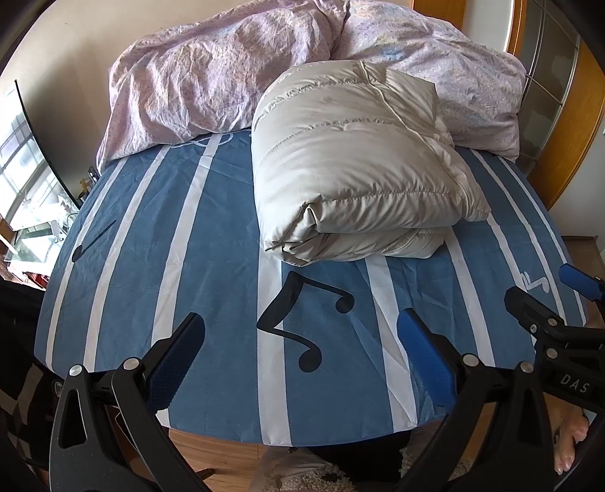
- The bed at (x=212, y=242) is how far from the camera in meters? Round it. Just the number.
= 0.29
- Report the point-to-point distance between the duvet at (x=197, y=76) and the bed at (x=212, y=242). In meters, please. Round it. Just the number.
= 0.36
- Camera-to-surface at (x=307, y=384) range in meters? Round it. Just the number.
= 0.20
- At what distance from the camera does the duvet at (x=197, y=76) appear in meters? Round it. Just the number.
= 0.35
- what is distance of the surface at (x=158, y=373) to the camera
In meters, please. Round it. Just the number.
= 0.06
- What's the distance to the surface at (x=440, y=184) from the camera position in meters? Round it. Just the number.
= 0.18
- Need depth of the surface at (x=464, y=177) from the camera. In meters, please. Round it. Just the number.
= 0.20
